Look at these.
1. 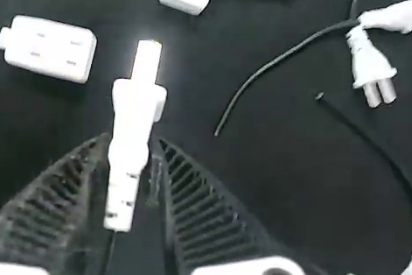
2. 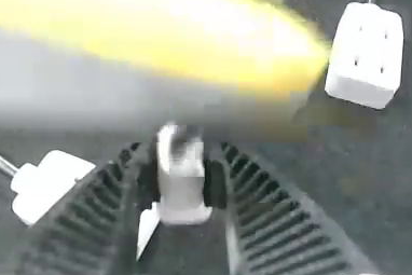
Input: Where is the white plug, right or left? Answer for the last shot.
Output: right
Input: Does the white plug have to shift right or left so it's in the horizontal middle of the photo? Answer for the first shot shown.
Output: right
